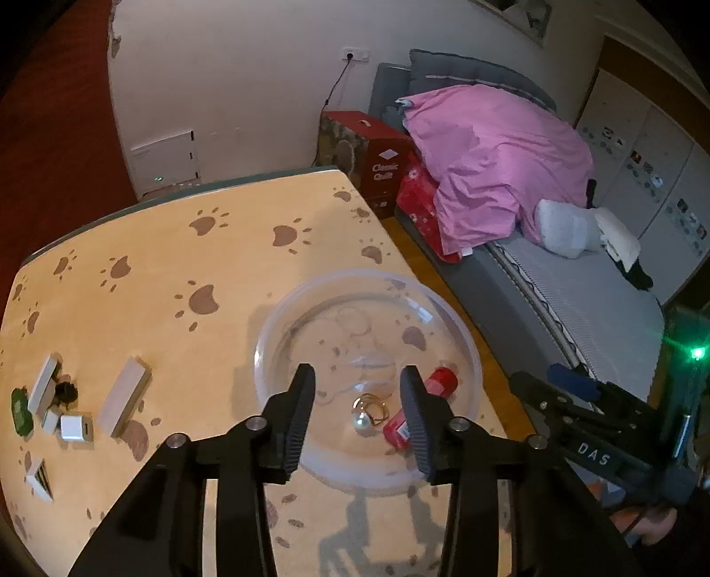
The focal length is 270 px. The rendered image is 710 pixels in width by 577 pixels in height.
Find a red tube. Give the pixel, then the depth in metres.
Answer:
[437,382], 0.249 metres

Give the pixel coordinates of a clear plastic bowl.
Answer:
[289,310]

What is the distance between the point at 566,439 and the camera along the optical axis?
0.101m

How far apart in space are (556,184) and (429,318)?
4.077 ft

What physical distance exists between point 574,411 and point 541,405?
2.4 centimetres

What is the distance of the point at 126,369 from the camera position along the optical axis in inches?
8.09

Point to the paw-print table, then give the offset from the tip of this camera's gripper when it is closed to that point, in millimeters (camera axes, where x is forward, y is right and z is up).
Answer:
(155, 248), offset (181, -287, 112)

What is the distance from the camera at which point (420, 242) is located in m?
1.415

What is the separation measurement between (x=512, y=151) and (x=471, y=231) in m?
0.404

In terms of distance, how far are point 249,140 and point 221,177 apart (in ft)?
0.947

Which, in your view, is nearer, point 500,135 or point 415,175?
point 500,135

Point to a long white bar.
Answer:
[123, 394]

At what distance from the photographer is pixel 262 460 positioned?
0.208ft

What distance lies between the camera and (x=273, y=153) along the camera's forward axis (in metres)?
1.448

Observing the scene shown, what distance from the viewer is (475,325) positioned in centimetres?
118.7

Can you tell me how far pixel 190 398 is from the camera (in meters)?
0.223

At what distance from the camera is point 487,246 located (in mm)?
1067

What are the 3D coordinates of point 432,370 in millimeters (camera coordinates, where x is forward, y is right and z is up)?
(289, 86, -76)

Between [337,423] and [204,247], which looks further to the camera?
[204,247]

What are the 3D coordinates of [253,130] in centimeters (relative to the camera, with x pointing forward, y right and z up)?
(127.6, -59.2, 98.9)
